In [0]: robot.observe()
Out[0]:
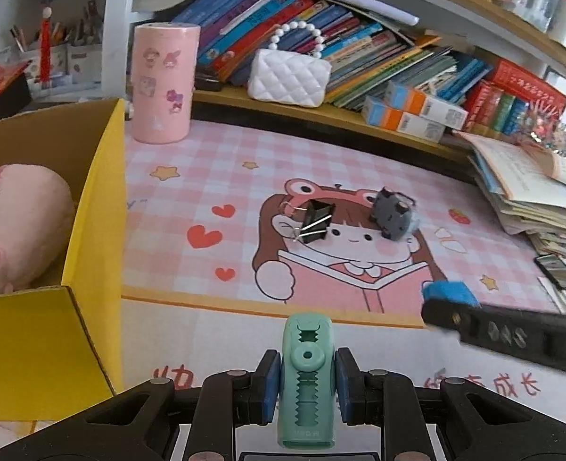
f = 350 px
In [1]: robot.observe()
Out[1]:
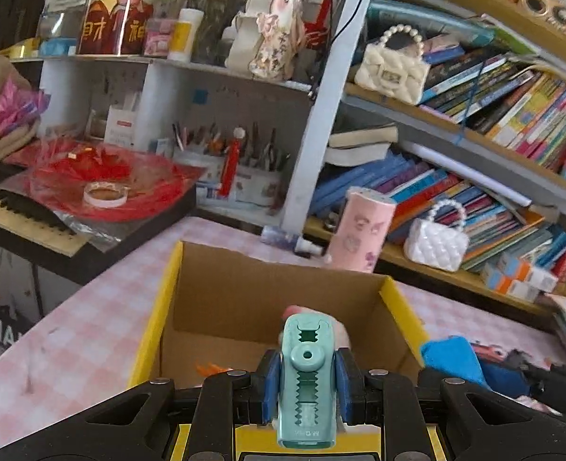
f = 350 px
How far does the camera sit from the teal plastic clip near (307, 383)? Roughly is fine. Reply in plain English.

It's 114 mm away.

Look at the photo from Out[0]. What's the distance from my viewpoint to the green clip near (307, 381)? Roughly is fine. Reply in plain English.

113 mm from the camera.

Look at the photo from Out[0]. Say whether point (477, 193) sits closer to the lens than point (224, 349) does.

No

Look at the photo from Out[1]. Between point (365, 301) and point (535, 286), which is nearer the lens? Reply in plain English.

Point (365, 301) is nearer.

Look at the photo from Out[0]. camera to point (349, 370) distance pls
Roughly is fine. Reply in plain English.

The camera is 104 mm from point (349, 370).

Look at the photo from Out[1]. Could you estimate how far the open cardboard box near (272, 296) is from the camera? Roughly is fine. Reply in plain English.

I'd estimate 378 mm.

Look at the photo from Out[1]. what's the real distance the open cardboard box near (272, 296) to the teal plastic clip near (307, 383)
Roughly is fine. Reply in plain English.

My estimate is 264 mm.

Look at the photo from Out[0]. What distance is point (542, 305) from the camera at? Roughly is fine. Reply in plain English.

It's 347 mm away.

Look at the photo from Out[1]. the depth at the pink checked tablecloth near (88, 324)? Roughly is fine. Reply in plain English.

Depth: 354 mm.

